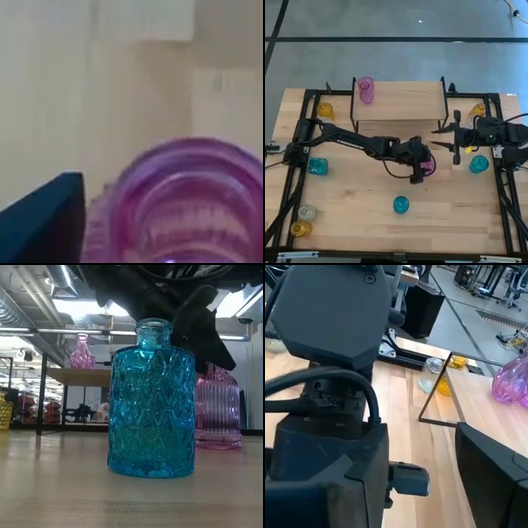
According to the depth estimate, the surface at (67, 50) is 25.3 cm from the camera.
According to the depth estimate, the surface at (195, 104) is 23.6 cm from the camera.
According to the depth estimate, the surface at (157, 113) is 23.5 cm from the camera.
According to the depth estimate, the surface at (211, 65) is 24.4 cm from the camera.
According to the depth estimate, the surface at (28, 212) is 8.7 cm from the camera.
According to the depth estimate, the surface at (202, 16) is 25.6 cm from the camera.
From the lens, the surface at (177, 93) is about 23.9 cm away.
